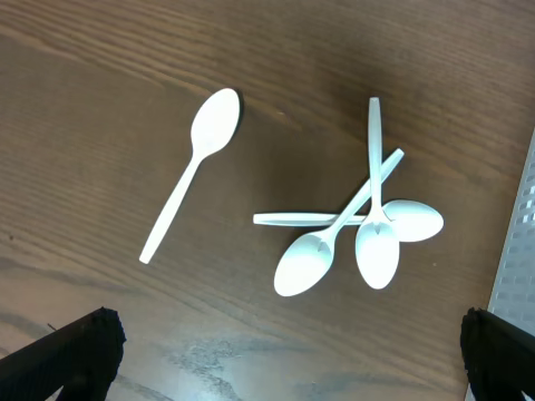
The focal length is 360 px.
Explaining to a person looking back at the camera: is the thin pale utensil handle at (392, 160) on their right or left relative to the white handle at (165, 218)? left
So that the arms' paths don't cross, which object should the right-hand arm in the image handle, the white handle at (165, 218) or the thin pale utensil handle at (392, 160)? the thin pale utensil handle
